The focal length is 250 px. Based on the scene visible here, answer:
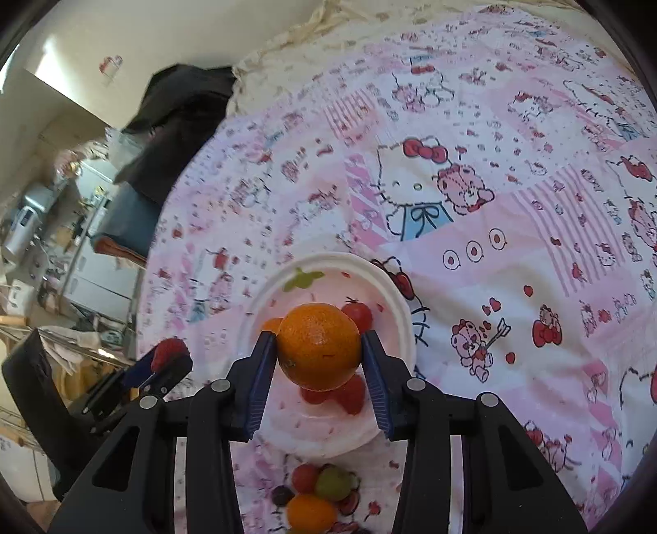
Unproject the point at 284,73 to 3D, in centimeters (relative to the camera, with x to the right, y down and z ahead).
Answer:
(-12.4, -73.8, 71.6)

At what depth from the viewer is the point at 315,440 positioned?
7.52 inches

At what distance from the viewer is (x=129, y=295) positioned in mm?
2079

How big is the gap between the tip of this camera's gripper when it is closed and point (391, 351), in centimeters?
9.8

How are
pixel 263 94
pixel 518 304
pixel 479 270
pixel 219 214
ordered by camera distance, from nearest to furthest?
pixel 518 304 < pixel 479 270 < pixel 219 214 < pixel 263 94

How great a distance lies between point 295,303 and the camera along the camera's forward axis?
0.280 meters

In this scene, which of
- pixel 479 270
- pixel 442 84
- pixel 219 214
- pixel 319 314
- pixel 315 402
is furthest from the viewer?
pixel 219 214

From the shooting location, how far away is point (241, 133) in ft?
1.906

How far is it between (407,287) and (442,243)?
0.161ft

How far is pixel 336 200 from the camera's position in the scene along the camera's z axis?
291mm

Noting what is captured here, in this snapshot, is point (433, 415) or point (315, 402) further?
point (315, 402)

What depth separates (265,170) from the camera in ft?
1.361

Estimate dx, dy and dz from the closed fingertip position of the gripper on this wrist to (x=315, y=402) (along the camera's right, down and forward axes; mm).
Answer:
(-3, 80, 78)

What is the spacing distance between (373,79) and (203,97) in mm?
828

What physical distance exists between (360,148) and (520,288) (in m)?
0.256

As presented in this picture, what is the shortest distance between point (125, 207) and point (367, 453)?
66.4cm

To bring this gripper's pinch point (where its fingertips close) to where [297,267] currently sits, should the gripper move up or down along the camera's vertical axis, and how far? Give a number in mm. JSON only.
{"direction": "up", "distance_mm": 43}

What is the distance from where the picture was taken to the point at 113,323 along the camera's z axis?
5.918 ft

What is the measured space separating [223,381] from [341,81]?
0.549m

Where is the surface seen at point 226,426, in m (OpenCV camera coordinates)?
(-0.027, 0.046, 0.062)

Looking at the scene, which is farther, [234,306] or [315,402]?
[234,306]

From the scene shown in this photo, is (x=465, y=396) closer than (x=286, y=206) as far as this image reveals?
Yes

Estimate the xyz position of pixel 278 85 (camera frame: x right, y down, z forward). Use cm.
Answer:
(-13.6, -63.7, 68.1)

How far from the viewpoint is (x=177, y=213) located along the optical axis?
45.9 centimetres

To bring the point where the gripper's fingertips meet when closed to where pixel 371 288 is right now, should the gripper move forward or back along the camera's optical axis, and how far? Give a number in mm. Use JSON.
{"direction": "forward", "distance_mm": 98}

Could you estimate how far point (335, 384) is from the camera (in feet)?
0.368

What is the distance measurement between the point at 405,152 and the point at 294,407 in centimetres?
30.0
